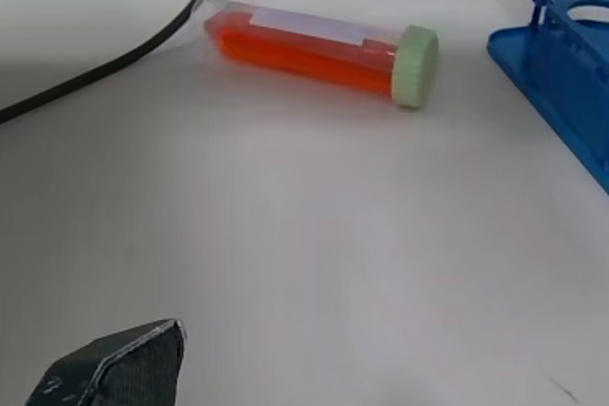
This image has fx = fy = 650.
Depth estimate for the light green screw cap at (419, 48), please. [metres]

Its depth is about 0.275 m.

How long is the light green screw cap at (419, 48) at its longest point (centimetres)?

It's about 3.5 cm long.

